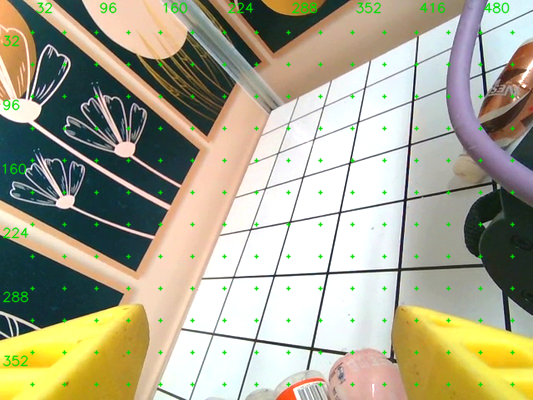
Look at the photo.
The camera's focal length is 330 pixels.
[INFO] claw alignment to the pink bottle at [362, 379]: Right: 8 centimetres / down: 18 centimetres
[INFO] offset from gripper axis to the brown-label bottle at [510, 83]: Right: 26 centimetres / up: 3 centimetres
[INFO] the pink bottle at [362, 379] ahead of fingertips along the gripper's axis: 11 centimetres
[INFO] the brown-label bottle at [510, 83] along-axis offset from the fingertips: 31 centimetres
